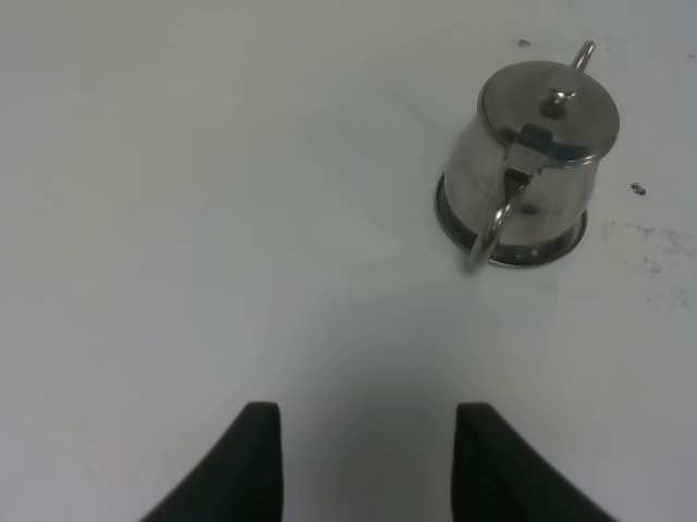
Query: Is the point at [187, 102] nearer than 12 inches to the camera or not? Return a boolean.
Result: False
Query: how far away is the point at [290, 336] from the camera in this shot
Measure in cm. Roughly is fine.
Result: 37
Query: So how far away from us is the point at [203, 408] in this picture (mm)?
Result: 341
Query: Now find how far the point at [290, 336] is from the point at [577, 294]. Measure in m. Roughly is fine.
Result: 0.17
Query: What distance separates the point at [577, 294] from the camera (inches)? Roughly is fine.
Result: 15
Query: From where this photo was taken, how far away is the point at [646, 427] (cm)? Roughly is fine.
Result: 34
